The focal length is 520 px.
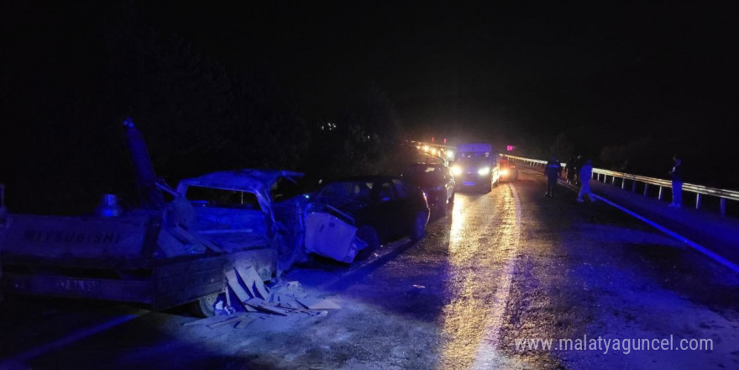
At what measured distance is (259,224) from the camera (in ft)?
23.6

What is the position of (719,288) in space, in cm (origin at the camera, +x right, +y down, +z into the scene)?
(474, 140, 707)

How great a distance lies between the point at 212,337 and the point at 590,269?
587cm

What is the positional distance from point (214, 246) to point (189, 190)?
351 centimetres

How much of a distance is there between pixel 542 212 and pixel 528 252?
672cm

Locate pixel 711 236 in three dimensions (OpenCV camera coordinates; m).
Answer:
(7.32, 1.10, 11.17)

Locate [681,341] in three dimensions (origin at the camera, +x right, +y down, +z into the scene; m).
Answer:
(3.03, 1.52, 5.07)

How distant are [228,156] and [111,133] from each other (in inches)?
340

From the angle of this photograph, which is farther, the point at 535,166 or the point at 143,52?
the point at 535,166

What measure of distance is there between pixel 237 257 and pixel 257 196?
1305mm

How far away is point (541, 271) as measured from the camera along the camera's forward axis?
8.06m

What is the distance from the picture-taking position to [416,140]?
144 ft

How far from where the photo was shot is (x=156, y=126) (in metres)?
14.6

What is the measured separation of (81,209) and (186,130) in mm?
3918

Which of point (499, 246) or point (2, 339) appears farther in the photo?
point (499, 246)

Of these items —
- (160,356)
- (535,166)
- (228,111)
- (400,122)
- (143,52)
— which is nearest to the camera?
(160,356)

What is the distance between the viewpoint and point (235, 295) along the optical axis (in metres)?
6.01

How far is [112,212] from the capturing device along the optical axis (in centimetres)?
579

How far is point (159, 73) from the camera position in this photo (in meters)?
14.6

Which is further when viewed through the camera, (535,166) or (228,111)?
(535,166)

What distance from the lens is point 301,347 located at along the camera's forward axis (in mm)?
4910

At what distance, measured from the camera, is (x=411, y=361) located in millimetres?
4594

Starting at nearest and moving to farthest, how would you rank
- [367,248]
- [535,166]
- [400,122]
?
[367,248], [400,122], [535,166]
